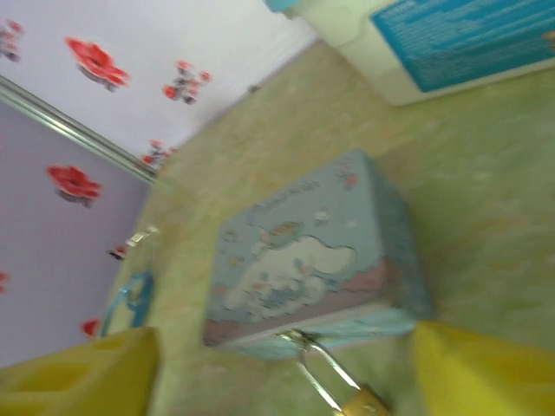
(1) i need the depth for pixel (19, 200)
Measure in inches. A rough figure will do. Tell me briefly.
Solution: The depth of pixel (19, 200) is 27in.
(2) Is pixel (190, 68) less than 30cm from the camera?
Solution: no
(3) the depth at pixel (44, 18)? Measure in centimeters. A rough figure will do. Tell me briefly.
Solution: The camera sees pixel (44, 18) at a depth of 60cm.
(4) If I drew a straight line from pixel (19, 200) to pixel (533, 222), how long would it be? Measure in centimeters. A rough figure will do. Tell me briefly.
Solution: The segment joining pixel (19, 200) and pixel (533, 222) has a length of 84cm.
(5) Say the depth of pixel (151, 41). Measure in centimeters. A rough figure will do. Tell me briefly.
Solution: The distance between the lens and pixel (151, 41) is 62cm.
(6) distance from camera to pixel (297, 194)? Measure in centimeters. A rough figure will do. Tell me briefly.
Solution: In camera coordinates, pixel (297, 194) has a depth of 29cm.
